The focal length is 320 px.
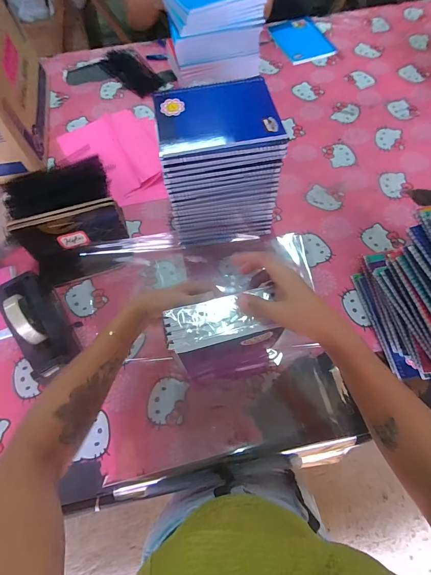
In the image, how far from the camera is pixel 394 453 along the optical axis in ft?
1.156

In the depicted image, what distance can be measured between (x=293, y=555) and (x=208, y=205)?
20.20 inches

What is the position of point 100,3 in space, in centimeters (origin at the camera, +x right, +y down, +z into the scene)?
(-69.4, -171.1, 191.4)

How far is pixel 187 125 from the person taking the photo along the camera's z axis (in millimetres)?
525

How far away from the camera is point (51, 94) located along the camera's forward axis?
3.078ft

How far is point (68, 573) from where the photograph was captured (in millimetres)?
1171

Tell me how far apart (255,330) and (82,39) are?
8.029 feet

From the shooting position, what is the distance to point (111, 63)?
987mm

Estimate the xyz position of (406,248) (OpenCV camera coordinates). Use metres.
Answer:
(0.284, -0.057, 0.473)

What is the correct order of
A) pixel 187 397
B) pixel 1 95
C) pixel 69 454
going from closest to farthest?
1. pixel 69 454
2. pixel 187 397
3. pixel 1 95

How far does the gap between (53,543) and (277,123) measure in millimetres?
581

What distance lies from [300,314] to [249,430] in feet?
0.899

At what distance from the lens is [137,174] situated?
794 mm

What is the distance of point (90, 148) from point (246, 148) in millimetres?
513

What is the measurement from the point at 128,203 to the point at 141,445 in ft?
1.686

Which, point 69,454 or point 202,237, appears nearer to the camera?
point 69,454

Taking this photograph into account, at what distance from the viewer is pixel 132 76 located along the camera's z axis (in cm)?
96.2

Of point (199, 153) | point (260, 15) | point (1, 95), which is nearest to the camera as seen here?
point (199, 153)

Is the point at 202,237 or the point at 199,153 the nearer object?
the point at 199,153

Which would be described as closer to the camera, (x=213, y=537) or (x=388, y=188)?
(x=213, y=537)

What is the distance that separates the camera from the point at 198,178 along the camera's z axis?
0.536 m

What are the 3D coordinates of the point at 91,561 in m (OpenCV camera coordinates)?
(-0.468, 1.032, 1.195)

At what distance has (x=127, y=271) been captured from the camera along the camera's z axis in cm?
68.6
